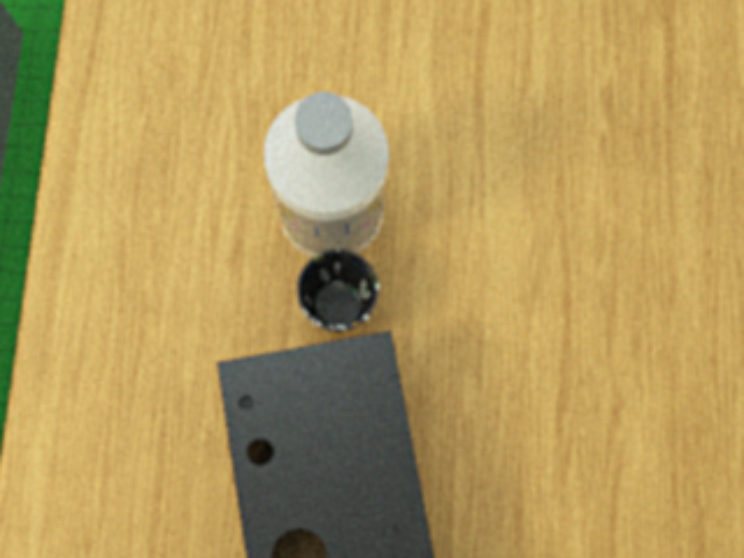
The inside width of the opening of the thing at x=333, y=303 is 4.7 centimeters.
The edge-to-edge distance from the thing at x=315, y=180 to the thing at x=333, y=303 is 0.5 centimeters.
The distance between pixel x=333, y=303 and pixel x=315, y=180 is 13.9 centimeters.
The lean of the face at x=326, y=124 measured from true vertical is 90 deg.
